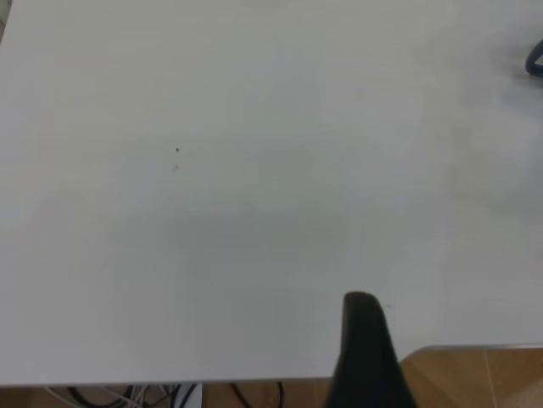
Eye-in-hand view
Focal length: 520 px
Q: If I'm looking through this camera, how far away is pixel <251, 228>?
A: about 52 cm
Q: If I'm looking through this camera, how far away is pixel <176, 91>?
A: about 59 cm
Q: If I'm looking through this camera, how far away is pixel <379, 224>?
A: about 52 cm
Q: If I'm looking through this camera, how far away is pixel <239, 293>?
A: about 49 cm
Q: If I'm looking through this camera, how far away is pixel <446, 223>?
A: about 52 cm
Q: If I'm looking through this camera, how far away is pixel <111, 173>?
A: about 55 cm
